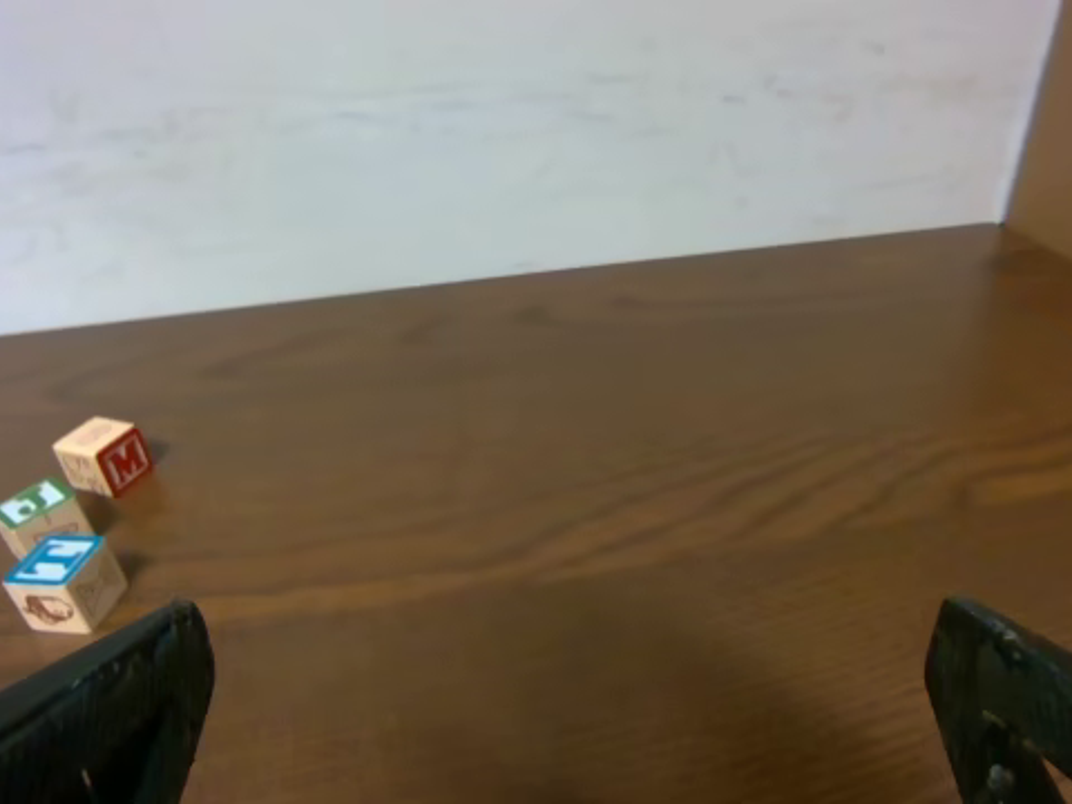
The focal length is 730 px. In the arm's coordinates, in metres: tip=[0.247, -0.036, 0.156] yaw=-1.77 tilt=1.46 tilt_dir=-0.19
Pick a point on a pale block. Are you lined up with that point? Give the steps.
Pale block: pixel (63, 584)
Spot straight below the gripper: below the picture
Gap right in the picture ≈ -0.219 m
Gap up in the picture ≈ 0.153 m
Picture right, in the arm's axes = (cos(yaw), sin(yaw)) = (cos(-1.77), sin(-1.77)) = (-0.198, -0.980)
Picture up, in the arm's axes = (-sin(yaw), cos(yaw)) = (0.980, -0.198)
Move = gap right × picture right + gap up × picture up = -0.219 × (-0.198, -0.980) + 0.153 × (0.980, -0.198) = (0.193, 0.184) m
Target = tip + move = (0.247, -0.036) + (0.193, 0.184) = (0.440, 0.148) m
Length of the move = √(0.193² + 0.184²) = 0.267 m
Lined up (within 0.02 m)? 0.267 ≥ 0.02, so no
